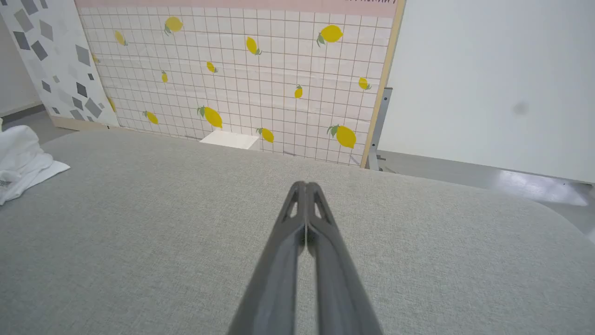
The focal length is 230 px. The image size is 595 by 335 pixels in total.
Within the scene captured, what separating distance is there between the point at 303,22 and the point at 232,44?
0.917ft

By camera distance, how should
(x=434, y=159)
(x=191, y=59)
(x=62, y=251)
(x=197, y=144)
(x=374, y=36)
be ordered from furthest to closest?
(x=434, y=159) > (x=191, y=59) > (x=374, y=36) > (x=197, y=144) > (x=62, y=251)

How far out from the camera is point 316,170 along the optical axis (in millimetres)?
425

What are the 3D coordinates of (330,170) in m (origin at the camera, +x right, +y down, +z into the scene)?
(0.062, 0.005, 0.429)

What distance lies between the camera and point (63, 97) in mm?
1190

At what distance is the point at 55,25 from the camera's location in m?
0.956

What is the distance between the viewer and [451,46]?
0.830 m

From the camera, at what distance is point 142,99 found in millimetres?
1073

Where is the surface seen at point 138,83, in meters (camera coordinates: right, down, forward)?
(-0.730, -0.386, 1.027)

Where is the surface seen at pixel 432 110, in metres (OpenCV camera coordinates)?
(0.572, -0.241, 0.964)

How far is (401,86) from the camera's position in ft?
3.094

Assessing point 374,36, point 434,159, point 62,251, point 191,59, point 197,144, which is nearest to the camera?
point 62,251

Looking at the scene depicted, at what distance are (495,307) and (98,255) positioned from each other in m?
0.424

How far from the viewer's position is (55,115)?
1.291 metres

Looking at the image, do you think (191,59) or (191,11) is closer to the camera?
(191,11)

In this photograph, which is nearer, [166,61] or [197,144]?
[197,144]

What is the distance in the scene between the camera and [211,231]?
0.281 metres

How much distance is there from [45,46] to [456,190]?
1752 mm

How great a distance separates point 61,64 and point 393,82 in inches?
62.05

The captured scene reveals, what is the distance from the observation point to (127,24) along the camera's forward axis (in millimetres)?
889

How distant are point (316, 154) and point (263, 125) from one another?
26.3 centimetres

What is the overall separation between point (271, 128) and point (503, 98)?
3.080 ft

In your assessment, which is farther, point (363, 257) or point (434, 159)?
point (434, 159)
